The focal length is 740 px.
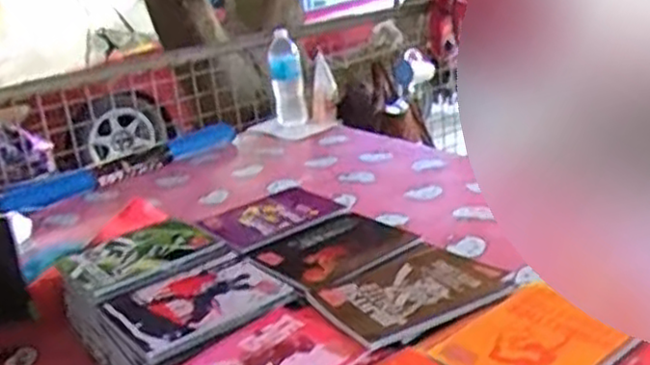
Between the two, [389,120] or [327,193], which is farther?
[389,120]

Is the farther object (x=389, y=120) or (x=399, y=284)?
(x=389, y=120)

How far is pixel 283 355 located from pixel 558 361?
28.1cm

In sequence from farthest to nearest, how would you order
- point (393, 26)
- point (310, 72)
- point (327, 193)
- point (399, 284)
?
point (393, 26), point (310, 72), point (327, 193), point (399, 284)

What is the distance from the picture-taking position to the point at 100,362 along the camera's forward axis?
102.0 cm

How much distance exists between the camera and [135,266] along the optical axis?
3.445ft

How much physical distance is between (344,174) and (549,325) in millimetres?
798

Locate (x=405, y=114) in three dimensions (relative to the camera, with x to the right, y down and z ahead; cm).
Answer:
(22.9, -19.5, 210.7)

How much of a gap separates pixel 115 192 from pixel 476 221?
0.82m

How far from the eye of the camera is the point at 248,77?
2.31 metres

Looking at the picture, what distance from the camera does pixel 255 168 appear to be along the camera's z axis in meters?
1.71

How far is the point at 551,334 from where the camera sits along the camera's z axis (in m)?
0.77

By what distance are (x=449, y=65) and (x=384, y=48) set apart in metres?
0.26

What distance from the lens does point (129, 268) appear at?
1.05 metres

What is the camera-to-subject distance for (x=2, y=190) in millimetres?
1788

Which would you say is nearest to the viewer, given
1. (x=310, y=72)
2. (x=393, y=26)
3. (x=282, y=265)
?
(x=282, y=265)

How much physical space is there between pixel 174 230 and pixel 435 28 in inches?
54.05

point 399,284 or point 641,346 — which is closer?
point 641,346

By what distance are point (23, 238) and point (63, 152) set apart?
1.423 ft

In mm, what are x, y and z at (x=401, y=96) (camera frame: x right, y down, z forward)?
(222, -249, 2143)

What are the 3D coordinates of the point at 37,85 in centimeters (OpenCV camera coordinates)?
(-67.5, -22.9, 175.5)

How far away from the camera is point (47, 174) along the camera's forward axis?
1.90m

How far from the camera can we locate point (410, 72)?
2207 mm
